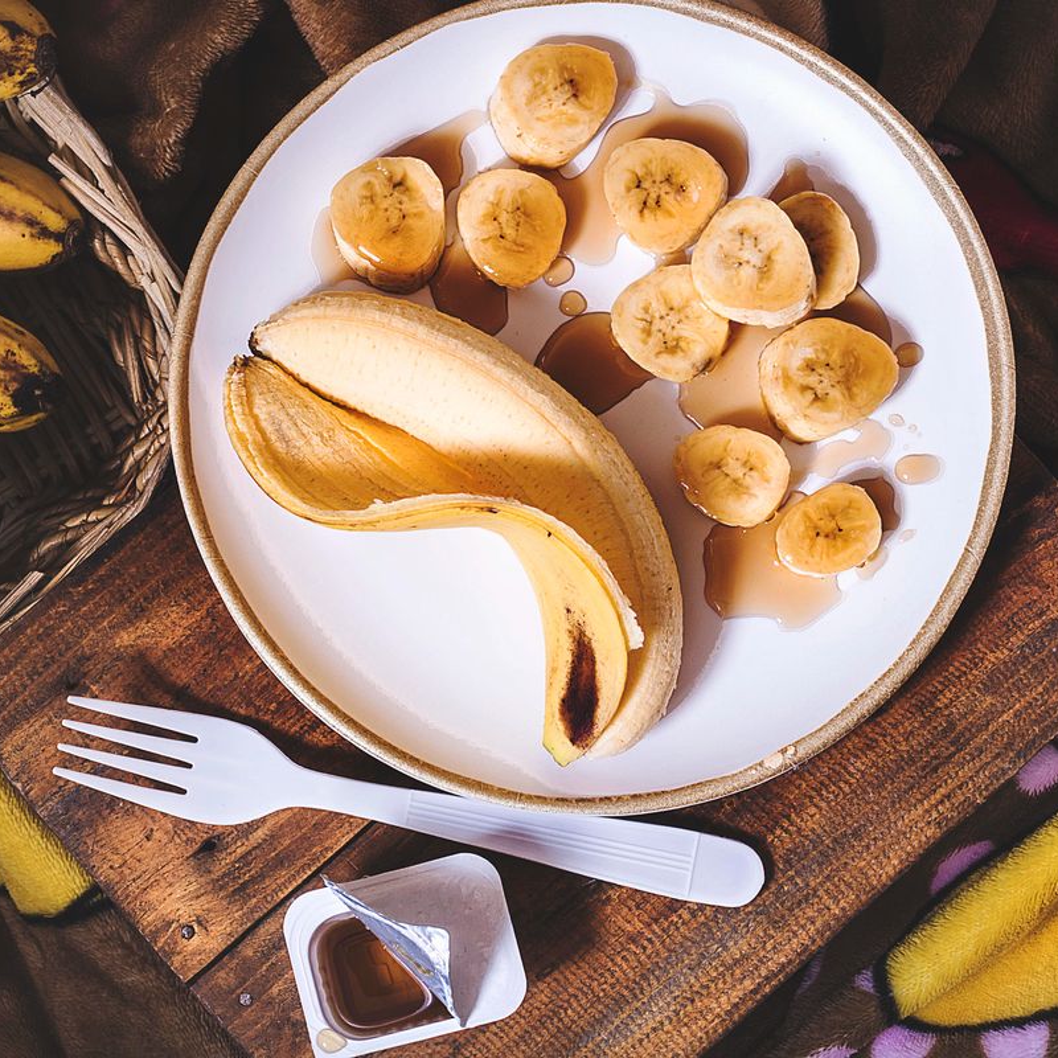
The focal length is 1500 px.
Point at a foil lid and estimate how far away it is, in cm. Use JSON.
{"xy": [407, 946], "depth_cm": 33.4}
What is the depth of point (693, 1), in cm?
34.6
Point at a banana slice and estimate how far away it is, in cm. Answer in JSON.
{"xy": [390, 222], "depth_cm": 34.5}
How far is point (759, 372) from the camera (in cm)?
35.4
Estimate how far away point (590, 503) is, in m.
0.332
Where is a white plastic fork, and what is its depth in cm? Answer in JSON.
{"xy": [273, 786], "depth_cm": 37.0}
